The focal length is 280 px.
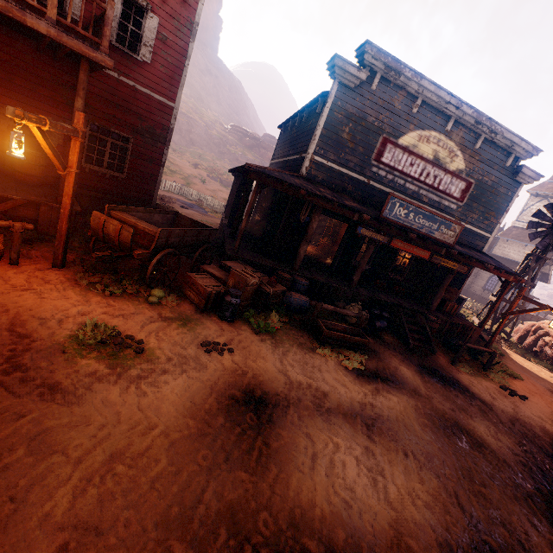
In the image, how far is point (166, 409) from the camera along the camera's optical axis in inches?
154

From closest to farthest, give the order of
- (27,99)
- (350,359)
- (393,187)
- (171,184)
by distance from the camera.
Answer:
(350,359) < (27,99) < (393,187) < (171,184)

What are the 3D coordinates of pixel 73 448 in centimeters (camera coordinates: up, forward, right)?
(-188, 302, -221)

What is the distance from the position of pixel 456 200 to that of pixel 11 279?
15.3m

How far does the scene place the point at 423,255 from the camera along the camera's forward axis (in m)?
10.6

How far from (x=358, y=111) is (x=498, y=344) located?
49.3 feet

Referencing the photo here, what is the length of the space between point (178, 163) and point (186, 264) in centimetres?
2895

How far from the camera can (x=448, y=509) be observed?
13.3 ft

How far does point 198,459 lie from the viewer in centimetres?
341

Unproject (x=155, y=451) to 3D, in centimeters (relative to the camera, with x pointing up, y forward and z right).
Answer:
(-209, 330, -145)

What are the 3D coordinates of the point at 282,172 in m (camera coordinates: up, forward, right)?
(3.52, 9.35, 0.19)

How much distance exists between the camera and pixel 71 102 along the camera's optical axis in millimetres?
8883

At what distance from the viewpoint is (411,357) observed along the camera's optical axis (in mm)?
9156

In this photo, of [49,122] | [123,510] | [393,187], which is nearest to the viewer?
[123,510]

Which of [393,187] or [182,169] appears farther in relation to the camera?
[182,169]

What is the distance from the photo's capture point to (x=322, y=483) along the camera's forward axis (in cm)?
370

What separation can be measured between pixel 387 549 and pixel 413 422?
2.99 m

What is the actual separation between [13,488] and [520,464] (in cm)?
836

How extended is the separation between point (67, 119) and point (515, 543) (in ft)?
47.4

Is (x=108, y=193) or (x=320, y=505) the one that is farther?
(x=108, y=193)

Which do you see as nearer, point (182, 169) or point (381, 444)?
point (381, 444)

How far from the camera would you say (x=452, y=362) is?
386 inches

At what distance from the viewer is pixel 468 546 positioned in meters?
3.62
